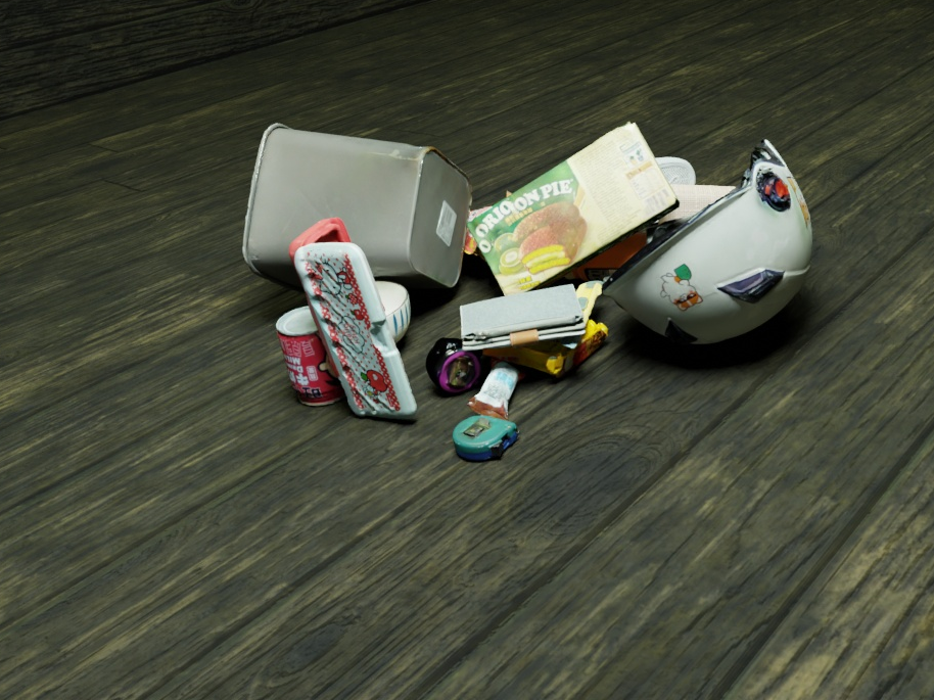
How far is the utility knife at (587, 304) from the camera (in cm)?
104.8
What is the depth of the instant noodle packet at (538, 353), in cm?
105.5
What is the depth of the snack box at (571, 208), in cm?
114.5
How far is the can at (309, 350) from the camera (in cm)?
102.2
